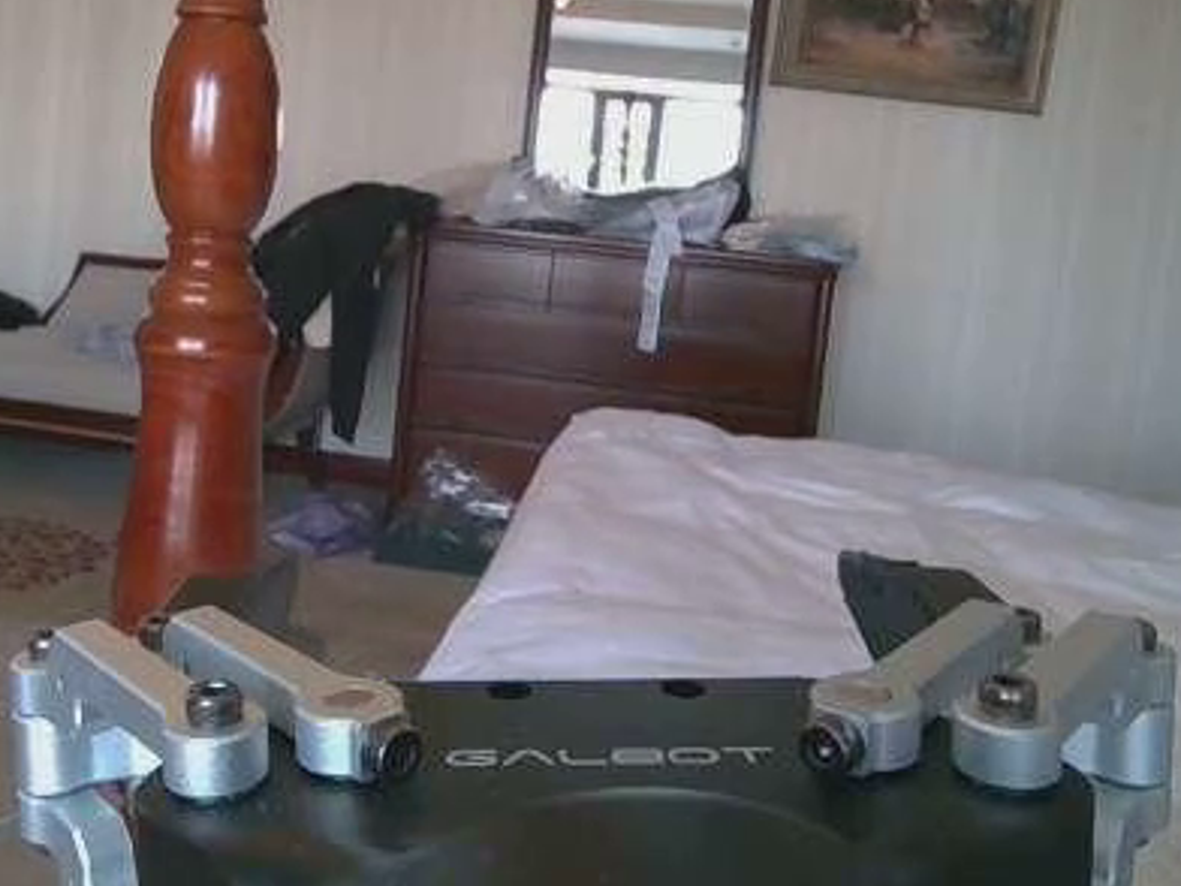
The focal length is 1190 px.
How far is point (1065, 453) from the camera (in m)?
3.561
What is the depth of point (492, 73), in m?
3.725
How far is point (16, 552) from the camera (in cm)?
276.2
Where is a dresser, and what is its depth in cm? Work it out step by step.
Pixel: (525, 317)
Edge pixels: (406, 356), (817, 393)
Apparent span = √((817 - 406)² + (393 - 356)²) = 413 px
Actual span ≈ 113.3 cm
Distance from the camera = focal length · actual span / apparent span = 1190 · 113.3 / 413 = 326.5 cm
